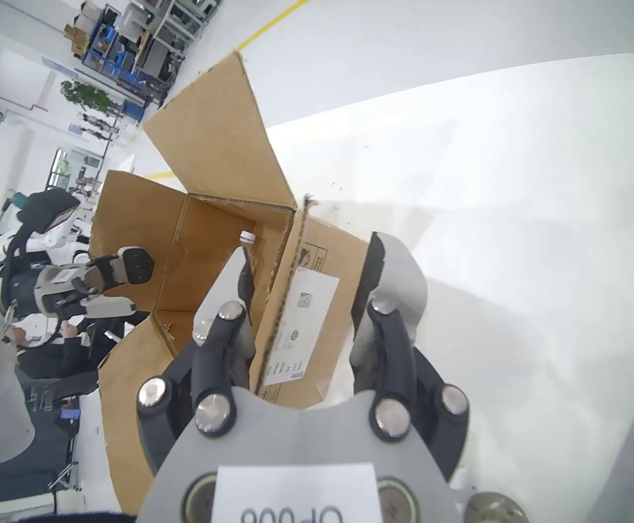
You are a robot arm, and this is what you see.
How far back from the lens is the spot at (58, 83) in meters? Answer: About 4.49 meters
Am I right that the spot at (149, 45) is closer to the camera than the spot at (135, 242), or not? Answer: No
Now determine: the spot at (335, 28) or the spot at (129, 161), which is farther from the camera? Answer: The spot at (129, 161)
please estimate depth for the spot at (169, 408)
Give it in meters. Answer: About 0.06 meters
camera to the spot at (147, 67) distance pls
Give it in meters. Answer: About 4.09 meters
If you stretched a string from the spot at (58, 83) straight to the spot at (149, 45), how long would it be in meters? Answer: About 2.49 meters
